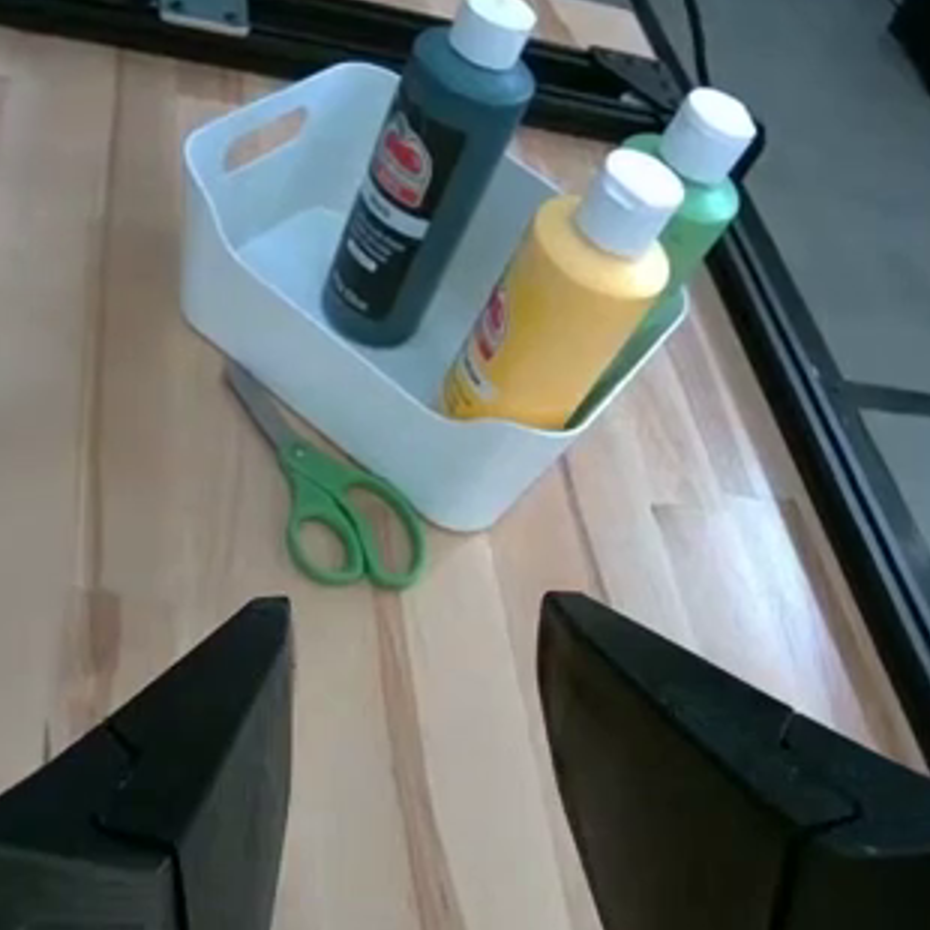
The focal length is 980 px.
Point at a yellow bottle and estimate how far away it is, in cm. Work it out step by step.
Pixel: (583, 280)
Edge pixels: (507, 419), (653, 156)
Apparent size = √((653 − 507)² + (419 − 156)²) = 301 px
Actual size ≈ 10.1 cm
Distance = focal length × actual size ÷ apparent size = 980 × 10.1 ÷ 301 = 32.9 cm
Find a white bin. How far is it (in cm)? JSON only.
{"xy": [265, 205], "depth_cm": 46.8}
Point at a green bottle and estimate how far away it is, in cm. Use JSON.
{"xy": [703, 142], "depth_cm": 34.2}
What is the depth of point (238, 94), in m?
0.56
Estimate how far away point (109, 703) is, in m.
0.33
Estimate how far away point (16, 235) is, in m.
0.44
